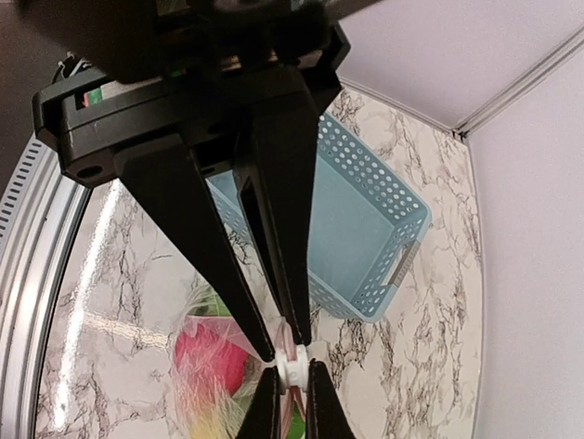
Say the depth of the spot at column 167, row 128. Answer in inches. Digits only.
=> 2.9
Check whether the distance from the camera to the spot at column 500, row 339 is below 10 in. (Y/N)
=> N.
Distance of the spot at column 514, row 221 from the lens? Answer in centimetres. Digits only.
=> 54.9
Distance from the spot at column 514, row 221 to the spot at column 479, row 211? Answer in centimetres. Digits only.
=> 9.5
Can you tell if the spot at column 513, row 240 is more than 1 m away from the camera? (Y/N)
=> N.
